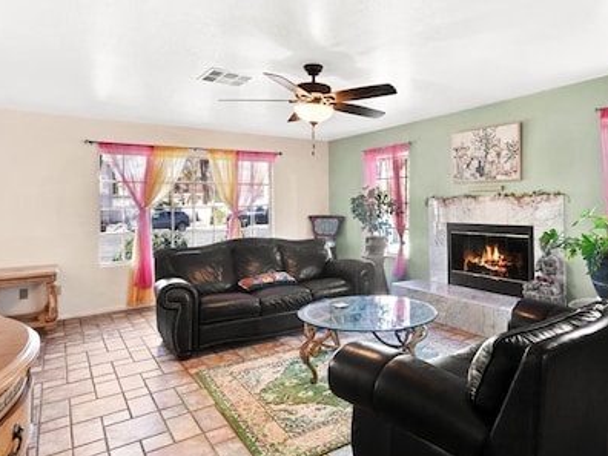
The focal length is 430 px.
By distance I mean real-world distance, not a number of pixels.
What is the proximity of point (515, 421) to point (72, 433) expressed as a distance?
8.71 ft

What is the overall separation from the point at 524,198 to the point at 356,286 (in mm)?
2072

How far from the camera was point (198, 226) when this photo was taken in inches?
261

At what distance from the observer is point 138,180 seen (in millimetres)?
6074

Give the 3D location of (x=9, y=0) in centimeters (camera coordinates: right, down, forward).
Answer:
(-161, -127, 256)

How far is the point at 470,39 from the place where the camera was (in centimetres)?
281

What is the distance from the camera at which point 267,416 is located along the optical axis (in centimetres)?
290

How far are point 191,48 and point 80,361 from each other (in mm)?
2904

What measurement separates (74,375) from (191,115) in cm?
315

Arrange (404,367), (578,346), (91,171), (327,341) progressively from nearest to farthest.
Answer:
(578,346) → (404,367) → (327,341) → (91,171)

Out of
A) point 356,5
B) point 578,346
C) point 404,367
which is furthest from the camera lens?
point 356,5

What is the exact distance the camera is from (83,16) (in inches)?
107

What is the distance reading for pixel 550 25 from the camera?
255cm

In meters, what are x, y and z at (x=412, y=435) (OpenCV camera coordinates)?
(0.45, 0.85, 1.76)

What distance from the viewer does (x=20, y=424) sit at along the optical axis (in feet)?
5.11

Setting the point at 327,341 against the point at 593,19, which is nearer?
the point at 593,19

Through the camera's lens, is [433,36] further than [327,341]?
No

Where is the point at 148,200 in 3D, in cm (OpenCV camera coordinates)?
(-204, -39, 608)

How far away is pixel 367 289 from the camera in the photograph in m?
4.85

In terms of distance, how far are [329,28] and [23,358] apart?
7.68ft

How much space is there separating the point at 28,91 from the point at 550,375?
506cm

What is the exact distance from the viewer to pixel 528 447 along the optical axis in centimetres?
133

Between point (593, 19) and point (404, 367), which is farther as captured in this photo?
point (593, 19)
